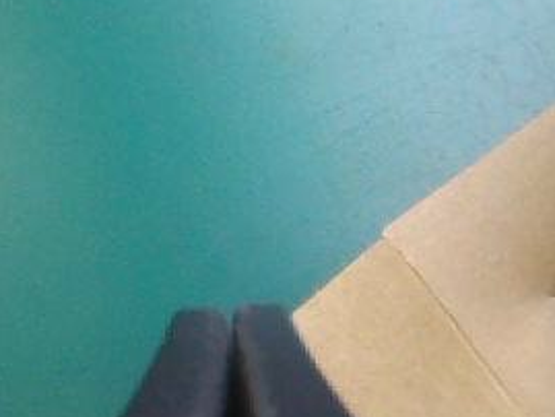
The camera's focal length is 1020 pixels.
Prompt: checking depth order, the point at (475, 52) or the point at (525, 331) nearer the camera? Use a full sentence.
Response: From the camera's viewpoint, the closer of the point at (475, 52) and the point at (525, 331) is the point at (525, 331).

Prompt: For the log: distance between the point at (475, 52) and the point at (108, 118) (cm)? Use a full sentence.
Response: The point at (475, 52) and the point at (108, 118) are 14.7 centimeters apart.

Prompt: Give me the depth of the point at (108, 118). (Unit: cm) Use a full sentence.
Response: From where the picture was taken, the point at (108, 118) is about 41.0 centimeters away.

Prompt: Compared with the point at (461, 112), is the point at (157, 403) closer to the camera? (yes/no)
Response: Yes

Prompt: Estimate depth: the point at (85, 275). (Unit: cm) Use a full sentence.
Response: Along the camera's viewing axis, the point at (85, 275) is 39.6 centimeters out.

Prompt: What's the depth of the point at (172, 370) in this frame (cm)? Use a full sentence.
Response: The z-distance from the camera to the point at (172, 370) is 10.1 centimeters.

